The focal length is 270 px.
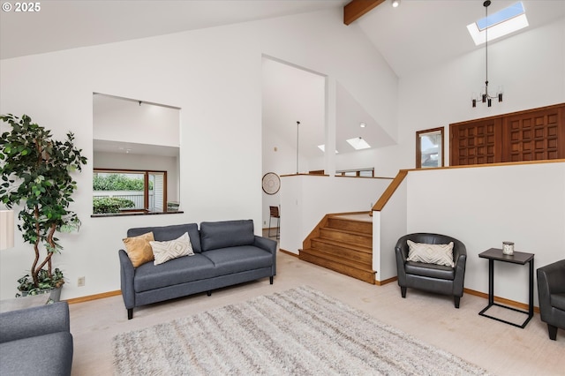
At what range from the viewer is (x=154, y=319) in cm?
282

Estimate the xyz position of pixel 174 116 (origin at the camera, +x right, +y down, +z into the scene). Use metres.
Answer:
(-1.56, -1.02, 3.91)

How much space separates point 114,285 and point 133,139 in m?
1.92

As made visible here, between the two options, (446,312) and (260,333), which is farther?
(446,312)

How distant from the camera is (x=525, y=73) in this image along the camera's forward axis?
508 centimetres

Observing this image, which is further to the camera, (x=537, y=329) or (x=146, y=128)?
(x=146, y=128)

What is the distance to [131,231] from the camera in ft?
11.1

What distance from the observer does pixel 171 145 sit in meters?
3.91

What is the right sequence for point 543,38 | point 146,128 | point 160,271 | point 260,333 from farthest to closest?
1. point 543,38
2. point 146,128
3. point 160,271
4. point 260,333

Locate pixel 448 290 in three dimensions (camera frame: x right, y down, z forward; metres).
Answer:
(1.91, 1.18, 3.12)

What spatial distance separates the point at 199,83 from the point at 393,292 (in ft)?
13.3

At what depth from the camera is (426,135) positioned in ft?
21.9

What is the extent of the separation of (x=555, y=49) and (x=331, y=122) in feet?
13.1

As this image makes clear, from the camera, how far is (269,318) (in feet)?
9.28

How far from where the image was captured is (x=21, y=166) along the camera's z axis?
2.71 meters

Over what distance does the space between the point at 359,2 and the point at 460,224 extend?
15.7 ft

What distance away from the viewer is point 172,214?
390cm

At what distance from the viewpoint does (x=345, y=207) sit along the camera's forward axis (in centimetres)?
601

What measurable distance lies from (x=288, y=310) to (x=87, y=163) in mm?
2942

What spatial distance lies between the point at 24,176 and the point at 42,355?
1.97 metres

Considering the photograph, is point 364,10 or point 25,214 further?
point 364,10

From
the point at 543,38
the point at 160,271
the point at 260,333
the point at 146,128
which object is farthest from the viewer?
the point at 543,38

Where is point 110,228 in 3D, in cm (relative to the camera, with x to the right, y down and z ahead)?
(-218, 51, 344)
